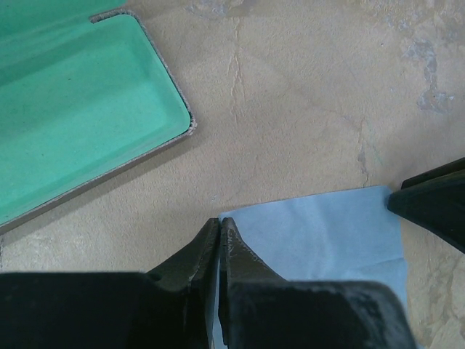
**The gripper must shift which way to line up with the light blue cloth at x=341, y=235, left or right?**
The light blue cloth at x=341, y=235? right.

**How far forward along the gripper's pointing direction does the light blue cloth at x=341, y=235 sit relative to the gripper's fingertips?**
10 mm more.

